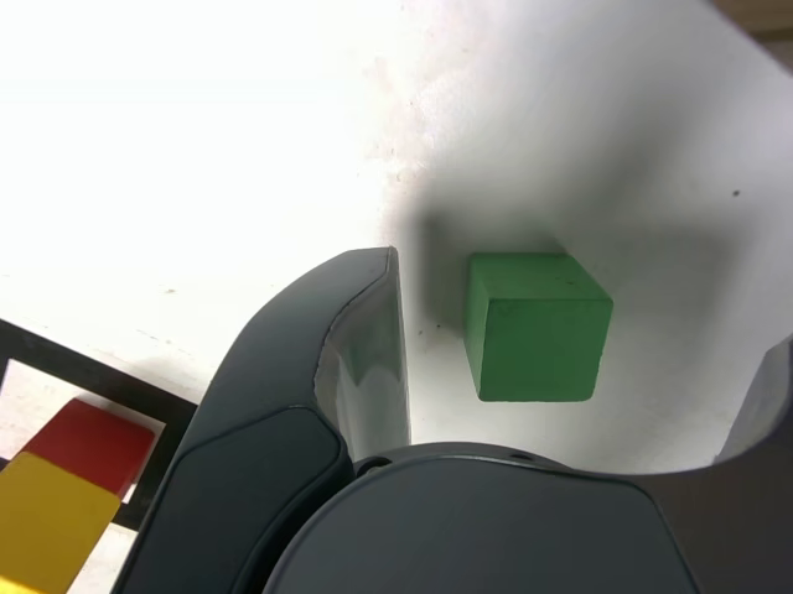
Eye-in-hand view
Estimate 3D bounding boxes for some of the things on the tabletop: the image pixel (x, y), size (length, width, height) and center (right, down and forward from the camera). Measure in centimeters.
1. green cube: [537, 324], [4.2, 4.1, 4.0], [4.7, 0.9, 17.7] cm

